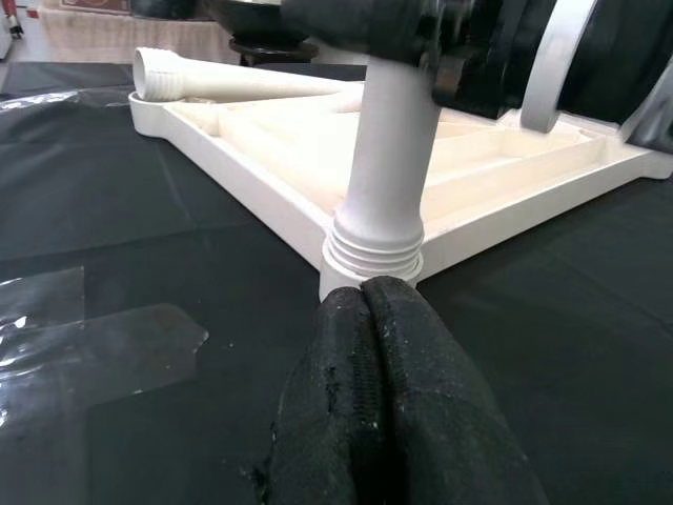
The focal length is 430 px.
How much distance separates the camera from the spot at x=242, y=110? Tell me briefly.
Maybe 0.368 m.
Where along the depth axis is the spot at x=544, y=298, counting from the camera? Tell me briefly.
Maybe 0.234 m.
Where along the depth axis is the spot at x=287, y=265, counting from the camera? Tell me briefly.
That's 0.241 m.
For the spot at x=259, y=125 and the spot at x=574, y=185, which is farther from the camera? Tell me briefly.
My answer is the spot at x=259, y=125.
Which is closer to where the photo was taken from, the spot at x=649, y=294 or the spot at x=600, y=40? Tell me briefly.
The spot at x=600, y=40, by the look of it.
